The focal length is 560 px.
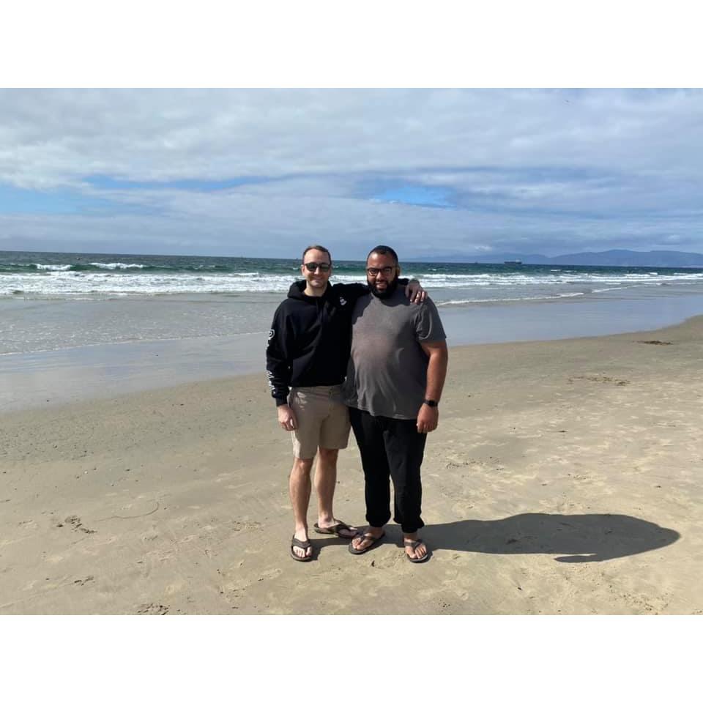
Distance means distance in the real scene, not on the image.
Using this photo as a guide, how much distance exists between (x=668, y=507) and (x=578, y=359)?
6609 millimetres

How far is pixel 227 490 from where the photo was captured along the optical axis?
4438mm

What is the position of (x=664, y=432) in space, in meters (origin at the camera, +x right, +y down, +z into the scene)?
(3.13, 0.81, 5.60)

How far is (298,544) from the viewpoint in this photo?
351cm

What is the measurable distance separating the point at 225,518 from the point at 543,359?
7848mm

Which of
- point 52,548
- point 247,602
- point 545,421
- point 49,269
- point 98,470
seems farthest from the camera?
point 49,269

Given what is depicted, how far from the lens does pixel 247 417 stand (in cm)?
641

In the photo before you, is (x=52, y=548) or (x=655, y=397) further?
(x=655, y=397)

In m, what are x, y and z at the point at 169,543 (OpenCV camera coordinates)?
(-1.17, 1.24, 3.61)

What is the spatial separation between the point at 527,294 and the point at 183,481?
27232 millimetres

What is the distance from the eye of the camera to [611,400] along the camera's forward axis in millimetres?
7035

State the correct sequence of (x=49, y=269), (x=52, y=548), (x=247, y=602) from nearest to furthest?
(x=247, y=602) → (x=52, y=548) → (x=49, y=269)

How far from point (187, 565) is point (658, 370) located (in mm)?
8364

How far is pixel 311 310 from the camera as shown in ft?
11.2

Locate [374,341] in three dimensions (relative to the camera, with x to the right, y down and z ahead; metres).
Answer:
(0.14, -0.06, 3.35)

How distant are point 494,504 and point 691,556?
4.19ft

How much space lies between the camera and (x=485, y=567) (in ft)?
11.0

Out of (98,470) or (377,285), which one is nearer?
(377,285)

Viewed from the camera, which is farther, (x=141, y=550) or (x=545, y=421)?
(x=545, y=421)

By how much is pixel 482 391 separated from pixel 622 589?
479 centimetres

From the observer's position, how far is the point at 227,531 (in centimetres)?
378

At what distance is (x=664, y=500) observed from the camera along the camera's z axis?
408 cm

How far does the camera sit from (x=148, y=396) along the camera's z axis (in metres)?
7.17
